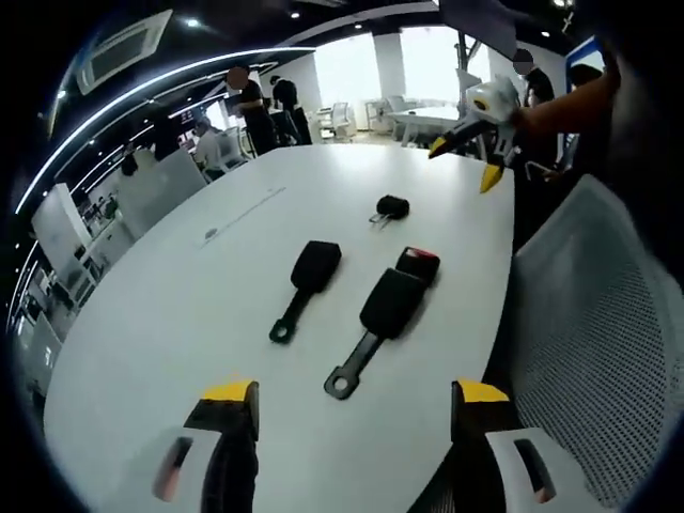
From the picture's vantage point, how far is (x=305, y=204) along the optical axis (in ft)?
1.52

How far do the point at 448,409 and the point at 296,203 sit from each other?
1.520 ft

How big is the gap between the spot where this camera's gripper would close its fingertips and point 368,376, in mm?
102

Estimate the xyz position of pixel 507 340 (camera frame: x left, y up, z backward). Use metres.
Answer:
(-0.183, -0.081, -0.214)

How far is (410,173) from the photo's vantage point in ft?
1.72

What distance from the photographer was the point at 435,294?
26.4 cm

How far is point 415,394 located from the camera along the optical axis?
0.611ft

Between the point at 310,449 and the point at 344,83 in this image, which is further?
the point at 344,83

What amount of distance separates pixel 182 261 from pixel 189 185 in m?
0.73

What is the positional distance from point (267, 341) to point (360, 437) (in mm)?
151

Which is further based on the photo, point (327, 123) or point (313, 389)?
point (327, 123)

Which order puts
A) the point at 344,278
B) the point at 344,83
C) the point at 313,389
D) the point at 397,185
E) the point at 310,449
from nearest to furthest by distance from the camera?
the point at 310,449, the point at 313,389, the point at 344,278, the point at 397,185, the point at 344,83

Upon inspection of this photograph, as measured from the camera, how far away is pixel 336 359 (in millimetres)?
224

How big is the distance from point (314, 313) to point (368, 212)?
0.23 meters

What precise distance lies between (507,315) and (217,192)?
85.7cm

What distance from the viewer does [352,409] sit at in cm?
18.4

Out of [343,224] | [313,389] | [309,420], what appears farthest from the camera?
[343,224]

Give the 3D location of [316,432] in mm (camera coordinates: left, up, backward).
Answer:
(33, -149, -171)

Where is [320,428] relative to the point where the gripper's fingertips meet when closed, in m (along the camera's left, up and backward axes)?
(0.034, -0.087, -0.058)

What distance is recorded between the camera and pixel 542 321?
176 millimetres

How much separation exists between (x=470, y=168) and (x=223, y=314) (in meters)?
0.68

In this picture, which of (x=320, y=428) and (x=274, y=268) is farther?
(x=274, y=268)

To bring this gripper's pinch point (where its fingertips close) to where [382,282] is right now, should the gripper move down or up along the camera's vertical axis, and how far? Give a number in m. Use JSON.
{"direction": "up", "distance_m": 0.047}

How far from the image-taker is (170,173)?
75.3 cm

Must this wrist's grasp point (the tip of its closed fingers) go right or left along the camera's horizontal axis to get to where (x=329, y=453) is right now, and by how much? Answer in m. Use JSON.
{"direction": "left", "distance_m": 0.024}

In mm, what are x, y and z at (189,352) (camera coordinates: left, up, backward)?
(226, -111, -241)

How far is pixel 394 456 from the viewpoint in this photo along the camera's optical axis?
0.15 m
